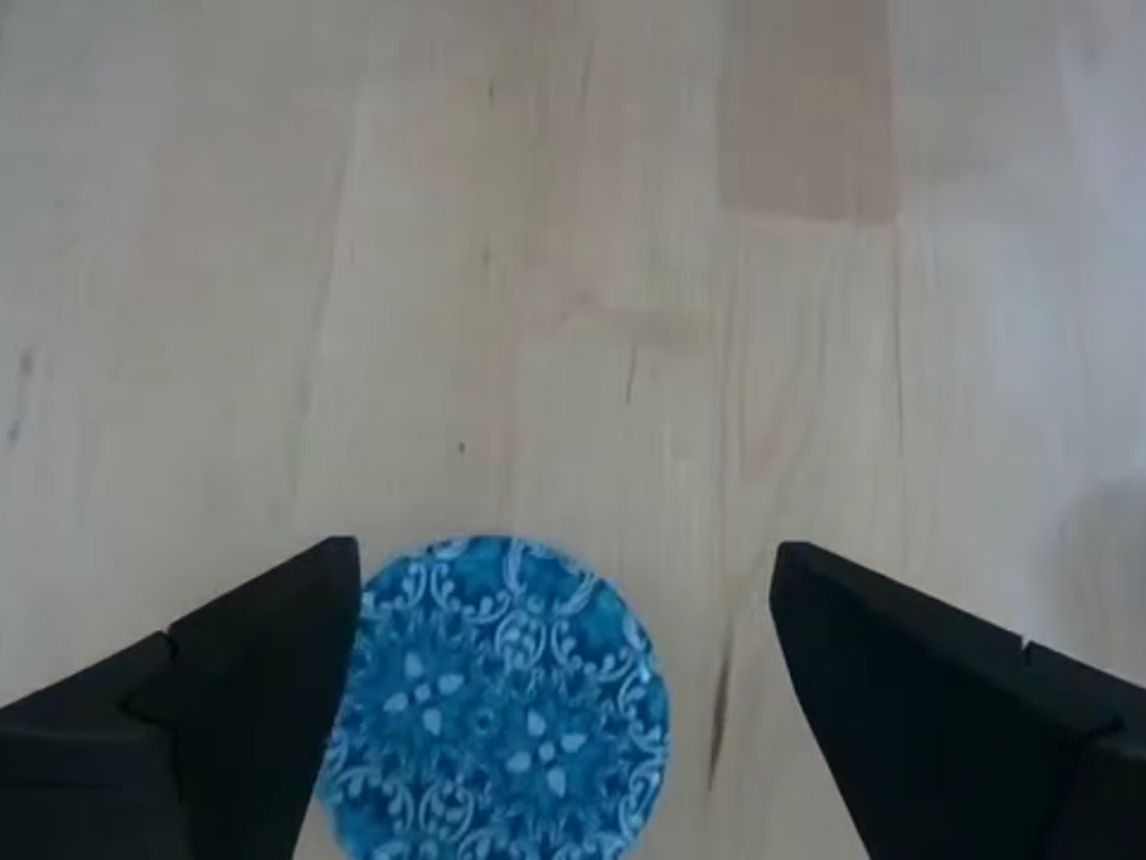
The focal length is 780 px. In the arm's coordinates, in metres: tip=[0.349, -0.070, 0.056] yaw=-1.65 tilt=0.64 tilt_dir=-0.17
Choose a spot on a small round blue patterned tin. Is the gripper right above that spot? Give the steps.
Small round blue patterned tin: at (497, 753)
Going straight down, the gripper lands at: (539, 591)
Offset right in the picture ≈ -0.008 m
Offset up in the picture ≈ -0.027 m
Picture right, in the arm's axes = (cos(yaw), sin(yaw)) = (cos(-1.65), sin(-1.65)) = (-0.079, -0.997)
Picture up, in the arm's axes = (-sin(yaw), cos(yaw)) = (0.997, -0.079)
Move = offset right · picture right + offset up · picture up = -0.008 · (-0.079, -0.997) + (-0.027) · (0.997, -0.079) = (-0.026, 0.010) m
New position = tip + move = (0.349, -0.070) + (-0.026, 0.010) = (0.323, -0.060) m
Length of the move = √((-0.026)² + 0.010²) = 0.028 m
Lined up (within 0.02 m)? 0.028 ≥ 0.02, so no
